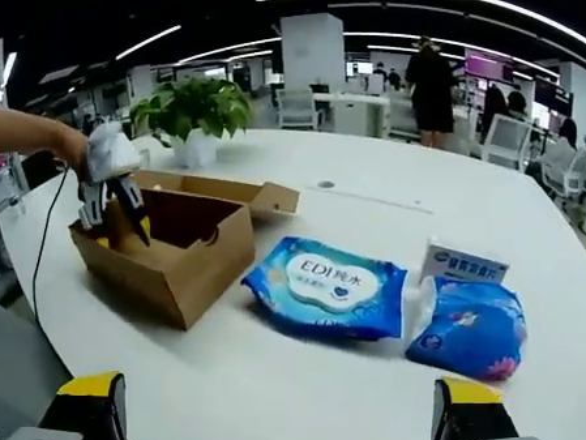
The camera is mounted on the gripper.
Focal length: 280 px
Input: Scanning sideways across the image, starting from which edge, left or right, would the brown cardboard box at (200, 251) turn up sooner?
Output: Left.
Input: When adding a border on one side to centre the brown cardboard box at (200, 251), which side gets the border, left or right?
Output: Left.
